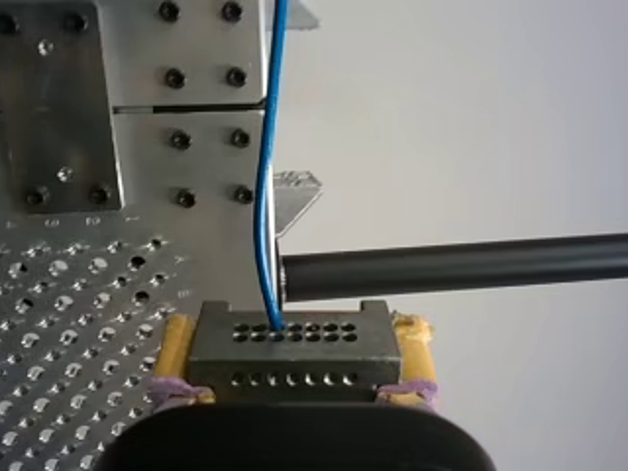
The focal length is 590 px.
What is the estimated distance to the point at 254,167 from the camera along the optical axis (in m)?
0.309

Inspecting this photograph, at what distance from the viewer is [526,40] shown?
343mm

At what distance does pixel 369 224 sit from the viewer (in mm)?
368

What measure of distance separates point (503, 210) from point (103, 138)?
0.788ft

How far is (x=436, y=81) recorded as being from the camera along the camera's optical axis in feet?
1.130

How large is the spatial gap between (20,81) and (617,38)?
322 millimetres

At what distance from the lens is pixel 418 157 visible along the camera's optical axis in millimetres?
356

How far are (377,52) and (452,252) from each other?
131mm

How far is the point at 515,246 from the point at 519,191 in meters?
0.036

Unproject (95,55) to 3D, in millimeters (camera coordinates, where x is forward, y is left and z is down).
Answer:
(278, 103, -84)

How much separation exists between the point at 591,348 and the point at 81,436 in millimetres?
360

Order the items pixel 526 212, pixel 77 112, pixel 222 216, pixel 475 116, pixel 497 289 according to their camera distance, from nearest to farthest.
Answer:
pixel 77 112 → pixel 222 216 → pixel 475 116 → pixel 526 212 → pixel 497 289

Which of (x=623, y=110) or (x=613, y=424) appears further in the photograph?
(x=613, y=424)

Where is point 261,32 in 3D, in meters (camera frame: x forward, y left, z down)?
(0.292, 0.026, -0.099)

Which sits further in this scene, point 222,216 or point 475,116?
point 475,116

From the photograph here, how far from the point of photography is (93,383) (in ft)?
1.074

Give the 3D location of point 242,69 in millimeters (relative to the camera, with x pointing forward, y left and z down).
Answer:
(294, 36, -82)

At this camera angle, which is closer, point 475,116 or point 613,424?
point 475,116

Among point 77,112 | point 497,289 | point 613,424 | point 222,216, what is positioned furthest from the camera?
point 613,424

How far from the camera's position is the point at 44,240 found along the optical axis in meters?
0.301

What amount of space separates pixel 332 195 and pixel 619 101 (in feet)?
0.581

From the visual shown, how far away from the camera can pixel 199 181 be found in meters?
0.306

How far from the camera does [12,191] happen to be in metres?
0.292
